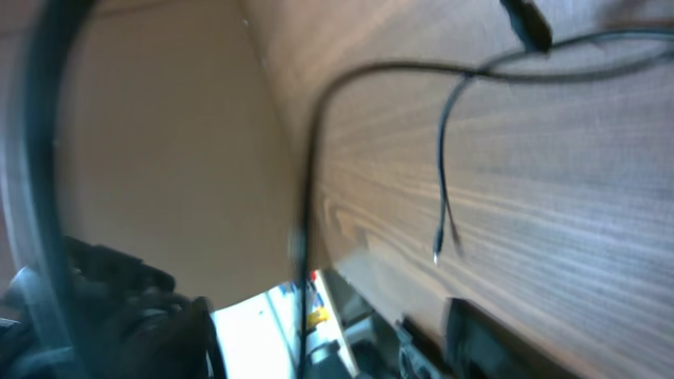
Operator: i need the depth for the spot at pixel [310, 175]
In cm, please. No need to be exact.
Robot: 72
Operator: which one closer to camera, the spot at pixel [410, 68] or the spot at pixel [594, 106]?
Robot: spot at pixel [594, 106]
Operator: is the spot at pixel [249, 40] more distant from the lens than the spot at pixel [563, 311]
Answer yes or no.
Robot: yes
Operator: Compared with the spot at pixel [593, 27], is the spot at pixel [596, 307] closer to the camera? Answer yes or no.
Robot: no
